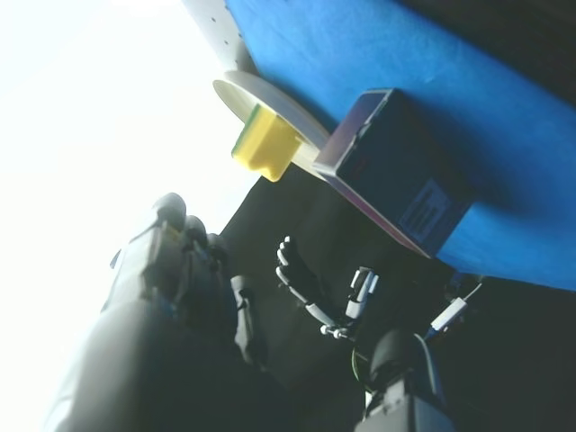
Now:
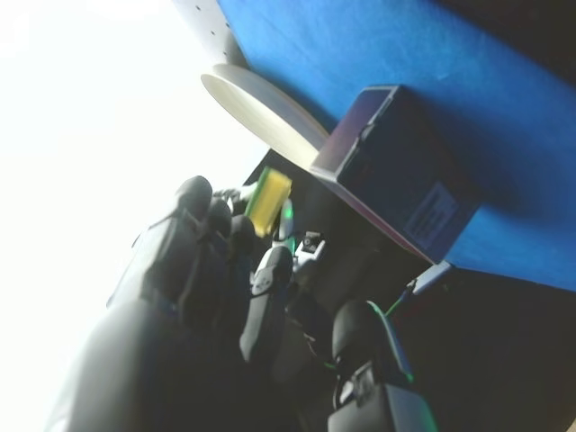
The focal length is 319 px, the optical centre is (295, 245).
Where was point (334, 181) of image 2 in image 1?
[333, 175]
